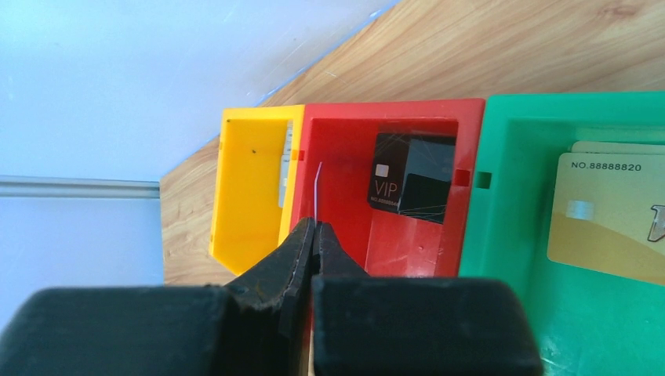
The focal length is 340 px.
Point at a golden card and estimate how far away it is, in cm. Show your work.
Pixel: (608, 215)
Edges: (605, 273), (612, 143)
Size in the image = √((612 − 605)² + (273 − 143)²) = 130 px
Real size ≈ 5.9 cm
Distance from the camera = focal length × real size / size in the image = 340 × 5.9 / 130 = 15.4 cm
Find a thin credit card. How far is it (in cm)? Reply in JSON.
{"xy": [315, 205], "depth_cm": 23.2}
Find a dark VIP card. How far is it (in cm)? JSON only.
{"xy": [400, 180], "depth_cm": 23.7}
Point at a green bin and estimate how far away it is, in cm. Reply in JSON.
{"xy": [510, 227], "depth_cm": 15.1}
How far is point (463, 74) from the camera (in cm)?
22.9
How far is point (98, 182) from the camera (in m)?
0.64
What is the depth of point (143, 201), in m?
0.70
